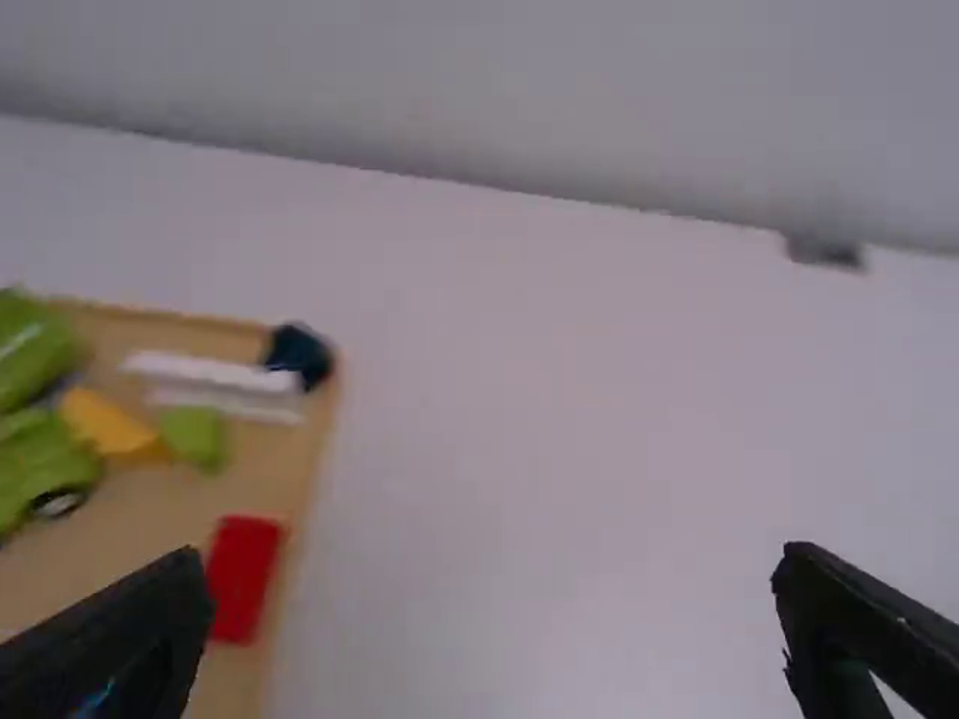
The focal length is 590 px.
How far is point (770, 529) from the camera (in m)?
0.366
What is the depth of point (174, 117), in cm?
50.1
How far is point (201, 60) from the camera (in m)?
0.450
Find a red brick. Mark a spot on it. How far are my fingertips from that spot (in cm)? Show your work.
Where the fingertips would meet: pixel (495, 577), depth ≈ 9.5 cm
Red brick: pixel (243, 575), depth ≈ 31.2 cm
Ahead = object depth - fingertip depth = 31.2 - 9.5 = 21.7 cm
Right of the fingertips ≈ -13.4 cm
Down from the fingertips ≈ 7.9 cm
Total distance = √(ahead² + right² + down²) = √(21.7² + (-13.4)² + 7.9²) = 26.7 cm
